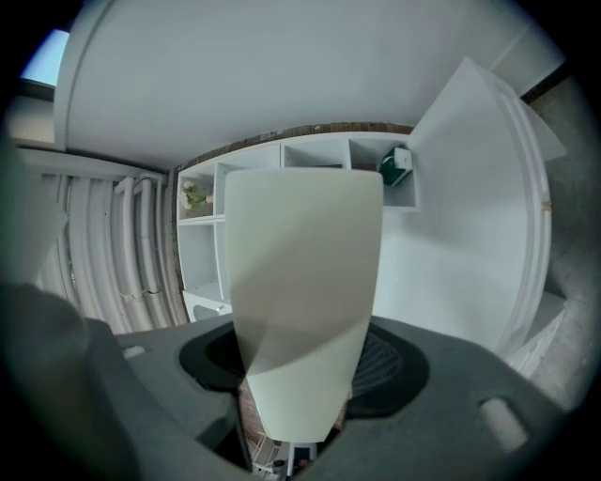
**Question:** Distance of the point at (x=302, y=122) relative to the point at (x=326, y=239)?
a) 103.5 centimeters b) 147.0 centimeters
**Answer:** a

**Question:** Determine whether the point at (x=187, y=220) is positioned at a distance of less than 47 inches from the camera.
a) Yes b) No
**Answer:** a

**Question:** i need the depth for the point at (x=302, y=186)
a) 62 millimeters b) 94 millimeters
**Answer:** a

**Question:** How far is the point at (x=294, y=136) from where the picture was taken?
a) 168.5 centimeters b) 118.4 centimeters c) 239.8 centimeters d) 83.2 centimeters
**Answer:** d

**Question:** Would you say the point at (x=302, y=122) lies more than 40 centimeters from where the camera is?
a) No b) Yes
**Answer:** b

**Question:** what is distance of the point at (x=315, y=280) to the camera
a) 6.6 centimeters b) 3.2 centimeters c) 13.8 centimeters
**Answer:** a

